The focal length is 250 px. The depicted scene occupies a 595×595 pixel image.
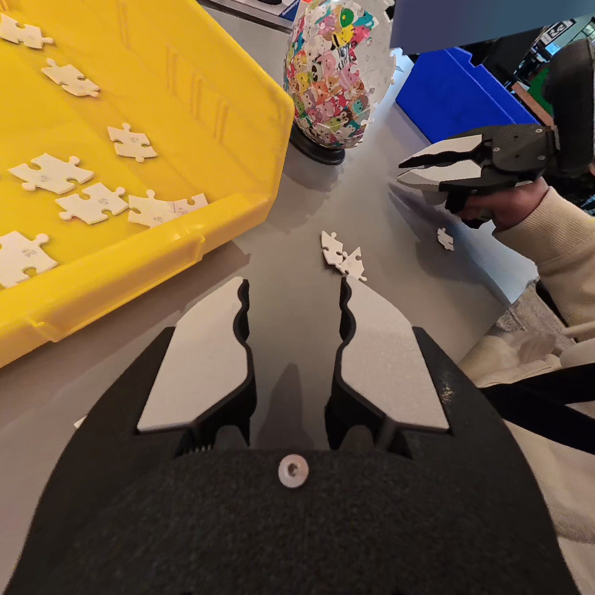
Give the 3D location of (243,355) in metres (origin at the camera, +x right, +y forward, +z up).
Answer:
(-0.017, 0.079, -0.018)

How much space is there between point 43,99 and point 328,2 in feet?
0.778

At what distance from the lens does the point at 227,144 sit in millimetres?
168

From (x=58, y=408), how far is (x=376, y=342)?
0.495ft

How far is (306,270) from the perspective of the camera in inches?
8.76

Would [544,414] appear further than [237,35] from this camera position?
No

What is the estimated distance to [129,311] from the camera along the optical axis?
0.151 m

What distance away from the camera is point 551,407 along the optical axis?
0.195m

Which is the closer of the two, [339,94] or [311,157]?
[339,94]

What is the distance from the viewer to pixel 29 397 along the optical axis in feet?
0.385

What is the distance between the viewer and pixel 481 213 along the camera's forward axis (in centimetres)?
34.5

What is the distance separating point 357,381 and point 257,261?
5.99 inches

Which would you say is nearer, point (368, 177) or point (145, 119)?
point (145, 119)

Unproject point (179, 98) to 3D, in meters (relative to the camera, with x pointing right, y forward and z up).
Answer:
(-0.081, 0.170, 0.136)

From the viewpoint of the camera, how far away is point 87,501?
0.048 meters

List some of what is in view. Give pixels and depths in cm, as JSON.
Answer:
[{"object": "grey table", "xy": [289, 206], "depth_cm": 25.0}, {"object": "yellow tray", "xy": [199, 96], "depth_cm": 16.1}, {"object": "puzzle ball", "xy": [335, 80], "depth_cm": 22.3}]

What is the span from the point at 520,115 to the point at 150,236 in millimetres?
769

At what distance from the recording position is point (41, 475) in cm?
10.9
